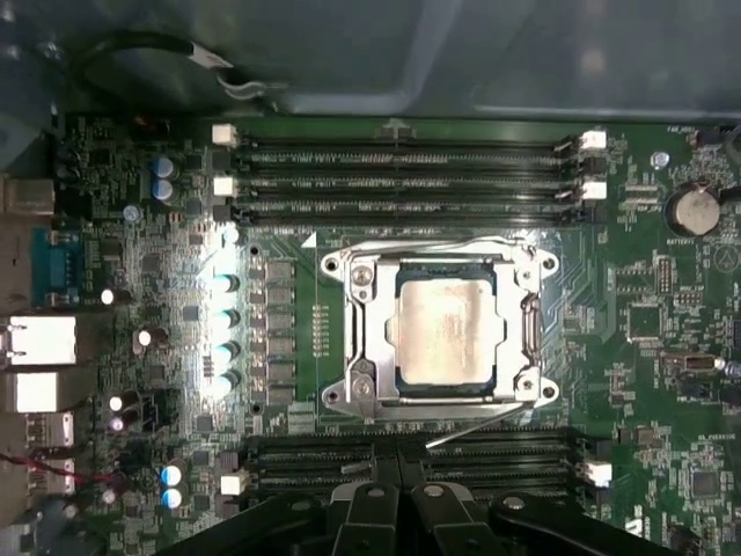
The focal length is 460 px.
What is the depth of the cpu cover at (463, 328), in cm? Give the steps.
True span: about 8.2 cm
Endpoints: (344, 328), (538, 328)
Span in pixels = 538 - 344 = 194 px
Distance = focal length * true span / span in pixels = 460 * 8.2 / 194 = 19.4 cm
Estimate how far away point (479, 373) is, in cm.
19.1
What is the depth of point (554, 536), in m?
0.09
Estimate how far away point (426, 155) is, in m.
0.20
